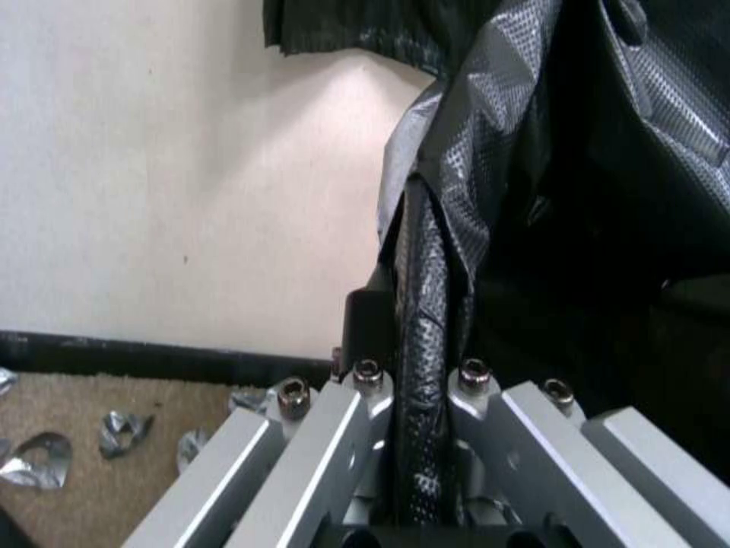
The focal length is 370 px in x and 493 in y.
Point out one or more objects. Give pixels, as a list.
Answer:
- film (423, 304)

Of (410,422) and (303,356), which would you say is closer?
(410,422)

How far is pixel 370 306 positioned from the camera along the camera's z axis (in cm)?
12.1

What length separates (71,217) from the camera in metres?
0.369

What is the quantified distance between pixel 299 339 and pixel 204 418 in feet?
0.475

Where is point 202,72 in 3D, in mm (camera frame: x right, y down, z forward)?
(-140, -132, 319)

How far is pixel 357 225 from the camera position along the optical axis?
1.401ft

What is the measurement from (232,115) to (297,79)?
0.066 meters

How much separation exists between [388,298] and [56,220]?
405 mm

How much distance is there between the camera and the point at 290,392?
97 millimetres

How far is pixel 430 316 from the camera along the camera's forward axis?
0.106 meters

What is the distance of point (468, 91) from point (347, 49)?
0.795ft

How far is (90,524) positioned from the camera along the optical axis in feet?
1.263

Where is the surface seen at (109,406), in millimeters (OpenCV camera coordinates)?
(-316, 122, 456)

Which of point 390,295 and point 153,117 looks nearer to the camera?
point 390,295

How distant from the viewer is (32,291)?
1.342 feet

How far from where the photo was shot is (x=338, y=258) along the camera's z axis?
17.70 inches

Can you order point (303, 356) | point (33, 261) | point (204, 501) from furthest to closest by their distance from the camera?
point (303, 356) > point (33, 261) > point (204, 501)
